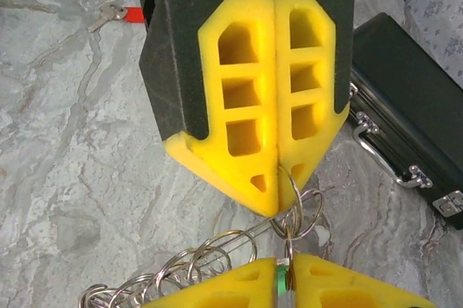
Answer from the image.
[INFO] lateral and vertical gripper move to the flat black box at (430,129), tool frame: right: 7.3 in; down: 3.7 in
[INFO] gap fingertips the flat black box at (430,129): 15.0 in
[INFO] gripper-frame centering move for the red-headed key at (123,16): left: 6.7 in; up: 1.6 in
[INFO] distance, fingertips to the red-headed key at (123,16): 14.4 in
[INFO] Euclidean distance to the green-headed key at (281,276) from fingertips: 0.4 in
